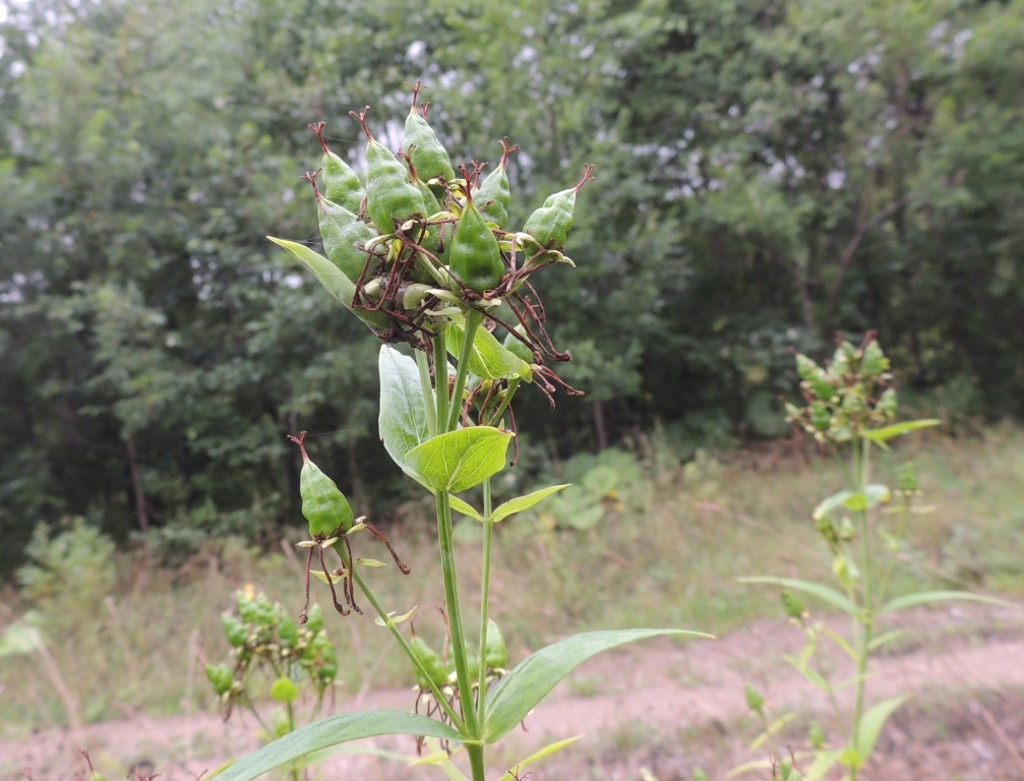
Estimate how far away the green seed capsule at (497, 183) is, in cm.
18.3
